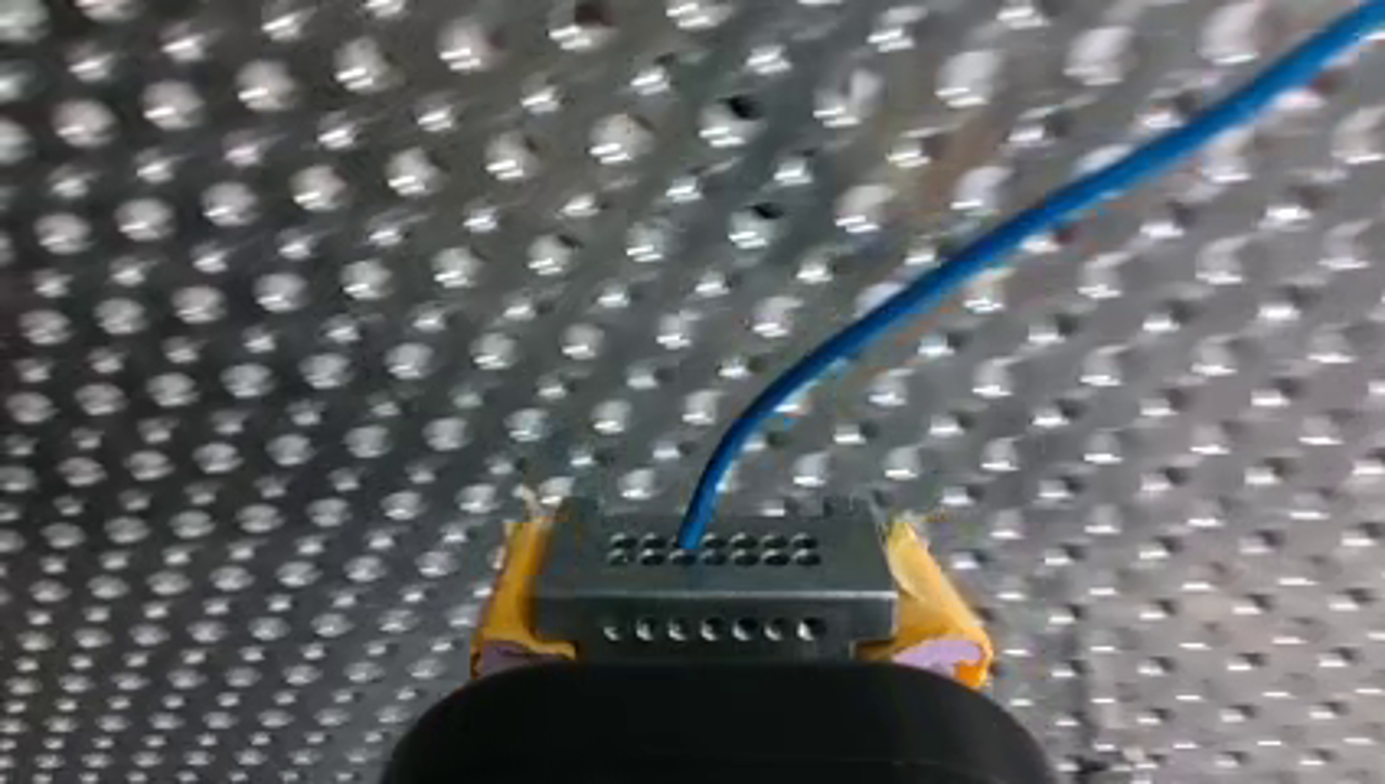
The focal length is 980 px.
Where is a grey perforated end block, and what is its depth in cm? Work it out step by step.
Position in the image: (782, 592)
Edges: (537, 579), (890, 579)
Span in the image = 890 - 537 = 353 px
Real span ~ 4.0 cm
Depth = focal length * real span / span in the image = 980 * 4.0 / 353 = 11.1 cm
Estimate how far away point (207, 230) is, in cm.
19.6
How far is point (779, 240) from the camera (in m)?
0.181
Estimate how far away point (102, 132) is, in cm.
18.5
